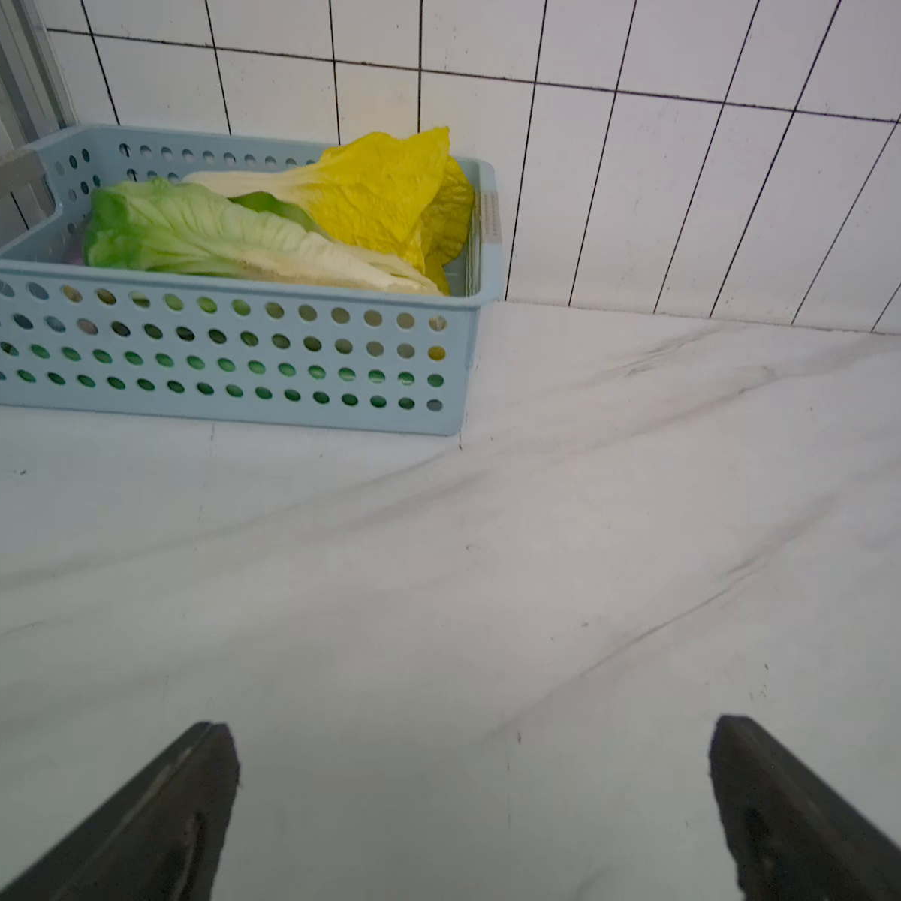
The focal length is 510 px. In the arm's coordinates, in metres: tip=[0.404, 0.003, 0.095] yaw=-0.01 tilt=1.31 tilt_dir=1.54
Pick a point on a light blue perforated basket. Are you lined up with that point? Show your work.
Light blue perforated basket: at (180, 367)
Spot straight below the gripper: (430, 858)
Error right in the picture ≈ -0.136 m
Error up in the picture ≈ 0.182 m
Picture right, in the arm's axes = (cos(yaw), sin(yaw)) = (cos(-0.01), sin(-0.01)) = (1.000, -0.010)
Picture up, in the arm's axes = (-sin(yaw), cos(yaw)) = (0.010, 1.000)
Move = error right × picture right + error up × picture up = -0.136 × (1.000, -0.010) + 0.182 × (0.010, 1.000) = (-0.134, 0.183) m
New position = tip + move = (0.404, 0.003) + (-0.134, 0.183) = (0.270, 0.186) m
Length of the move = √((-0.134)² + 0.183²) = 0.227 m
Lined up (within 0.02 m)? 0.227 ≥ 0.02, so no
